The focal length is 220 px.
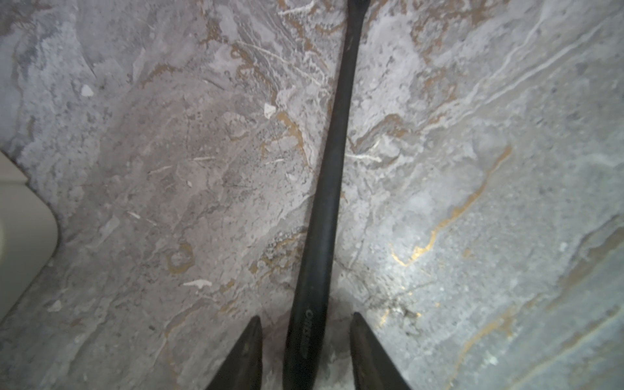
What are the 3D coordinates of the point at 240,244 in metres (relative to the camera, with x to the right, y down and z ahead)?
(-0.029, 0.019, 0.097)

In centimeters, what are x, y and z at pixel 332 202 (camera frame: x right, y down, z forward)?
(1.1, 0.1, 9.1)

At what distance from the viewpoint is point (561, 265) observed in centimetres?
9.5

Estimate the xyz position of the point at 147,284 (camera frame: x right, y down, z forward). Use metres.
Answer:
(-0.071, 0.036, 0.098)

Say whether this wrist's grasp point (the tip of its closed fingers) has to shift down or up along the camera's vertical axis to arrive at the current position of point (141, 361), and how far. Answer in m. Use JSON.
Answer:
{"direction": "down", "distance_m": 0.017}

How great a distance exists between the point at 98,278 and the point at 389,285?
13.0 centimetres

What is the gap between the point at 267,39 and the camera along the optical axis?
0.098 meters

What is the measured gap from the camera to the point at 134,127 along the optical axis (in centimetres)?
9.8

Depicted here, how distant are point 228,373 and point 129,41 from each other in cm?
13.3

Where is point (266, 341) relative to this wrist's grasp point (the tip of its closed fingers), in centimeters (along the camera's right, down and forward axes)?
(-1.8, 0.8, 0.1)

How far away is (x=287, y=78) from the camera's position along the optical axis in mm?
98

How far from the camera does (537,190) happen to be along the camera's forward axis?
95 mm

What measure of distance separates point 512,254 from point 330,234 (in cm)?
8.1

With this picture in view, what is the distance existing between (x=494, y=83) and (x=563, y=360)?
116 mm

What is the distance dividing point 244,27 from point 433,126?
0.094 m

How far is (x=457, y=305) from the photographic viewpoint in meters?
0.095

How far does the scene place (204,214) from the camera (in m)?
0.098

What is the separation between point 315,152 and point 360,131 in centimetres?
2.2

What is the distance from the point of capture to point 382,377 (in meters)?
0.062

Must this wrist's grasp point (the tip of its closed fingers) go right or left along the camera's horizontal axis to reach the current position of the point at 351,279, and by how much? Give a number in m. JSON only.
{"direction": "right", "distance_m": 0.019}

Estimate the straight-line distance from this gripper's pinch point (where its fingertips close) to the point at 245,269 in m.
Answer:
0.034

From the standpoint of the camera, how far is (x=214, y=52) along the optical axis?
9.8 centimetres
